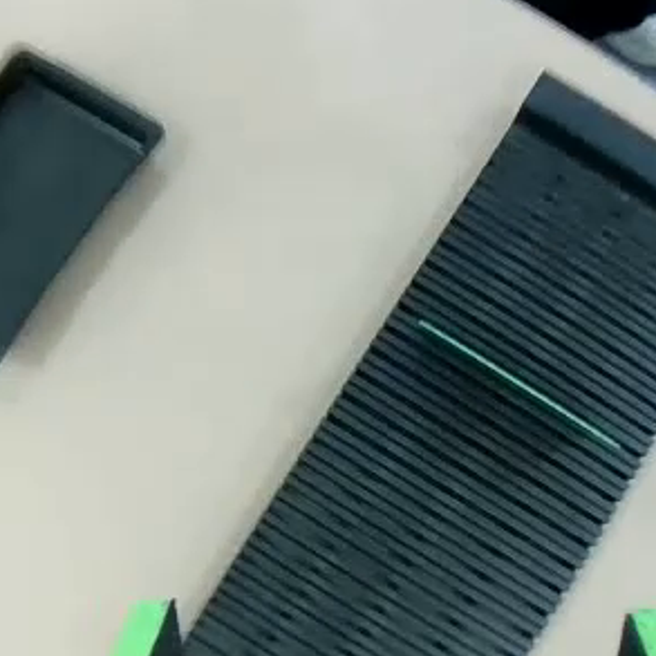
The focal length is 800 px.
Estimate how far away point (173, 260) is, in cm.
49.1
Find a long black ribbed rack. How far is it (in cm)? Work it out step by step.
Pixel: (399, 576)
Edge pixels: (332, 405), (580, 561)
Size in pixels = √((580 − 332)² + (561 − 405)²) = 293 px
Actual size ≈ 17.4 cm
Depth = focal length × actual size ÷ size in pixels = 800 × 17.4 ÷ 293 = 47.5 cm
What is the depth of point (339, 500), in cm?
45.9
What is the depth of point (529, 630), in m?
0.46
